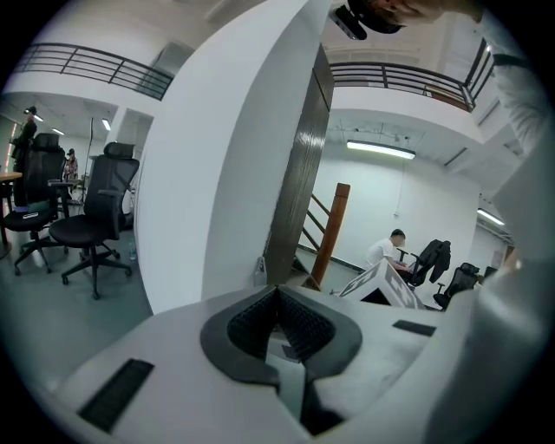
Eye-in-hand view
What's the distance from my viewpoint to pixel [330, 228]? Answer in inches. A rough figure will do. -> About 55 in from the camera.
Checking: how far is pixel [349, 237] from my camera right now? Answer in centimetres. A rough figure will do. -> 239 cm or so.
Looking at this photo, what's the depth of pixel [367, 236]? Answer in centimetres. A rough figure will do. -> 220 cm, roughly.
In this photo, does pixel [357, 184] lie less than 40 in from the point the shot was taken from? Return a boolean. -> False
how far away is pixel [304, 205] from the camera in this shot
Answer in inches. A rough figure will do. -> Roughly 12 in from the viewpoint.
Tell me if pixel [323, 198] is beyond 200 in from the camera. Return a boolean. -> False
